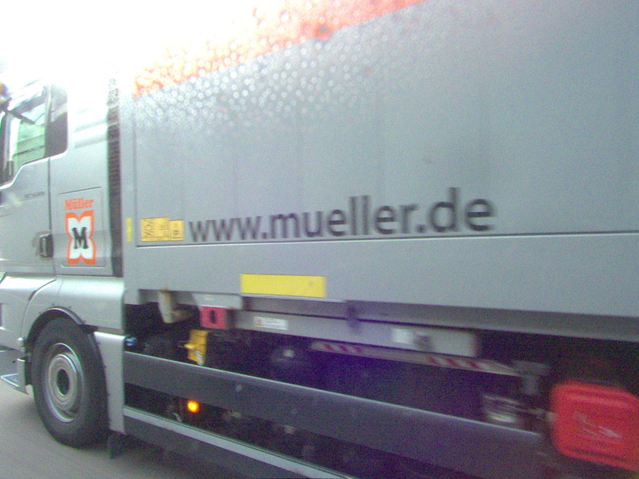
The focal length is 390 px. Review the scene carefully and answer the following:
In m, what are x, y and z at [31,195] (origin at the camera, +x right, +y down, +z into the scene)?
(-2.40, -0.35, 3.14)

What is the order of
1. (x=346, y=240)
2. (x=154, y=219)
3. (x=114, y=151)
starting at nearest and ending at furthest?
(x=346, y=240) < (x=154, y=219) < (x=114, y=151)

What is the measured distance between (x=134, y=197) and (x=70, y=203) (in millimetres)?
743

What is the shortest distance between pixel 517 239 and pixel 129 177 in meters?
2.20

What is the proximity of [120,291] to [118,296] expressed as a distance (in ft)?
0.17

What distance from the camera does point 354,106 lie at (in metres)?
1.55

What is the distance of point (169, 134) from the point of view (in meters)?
2.25

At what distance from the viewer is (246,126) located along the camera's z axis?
79.3 inches

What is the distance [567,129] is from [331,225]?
37.2 inches

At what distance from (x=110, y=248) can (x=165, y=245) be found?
691mm

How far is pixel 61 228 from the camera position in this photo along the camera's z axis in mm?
2930

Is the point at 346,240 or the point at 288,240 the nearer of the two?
the point at 346,240

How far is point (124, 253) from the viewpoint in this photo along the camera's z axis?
2481 mm

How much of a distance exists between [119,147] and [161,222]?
60cm

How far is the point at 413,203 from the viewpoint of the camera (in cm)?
163

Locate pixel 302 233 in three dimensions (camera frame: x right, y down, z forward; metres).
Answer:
(-0.08, -0.03, 1.84)

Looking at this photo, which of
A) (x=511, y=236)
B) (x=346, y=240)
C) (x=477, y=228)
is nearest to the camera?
(x=511, y=236)

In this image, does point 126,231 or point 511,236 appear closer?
point 511,236

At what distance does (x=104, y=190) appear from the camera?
2.64m

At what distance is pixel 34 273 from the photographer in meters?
3.10

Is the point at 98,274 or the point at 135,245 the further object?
the point at 98,274

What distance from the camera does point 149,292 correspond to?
2.32 metres

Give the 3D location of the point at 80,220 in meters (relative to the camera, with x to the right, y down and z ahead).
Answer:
(-1.78, -0.14, 2.83)
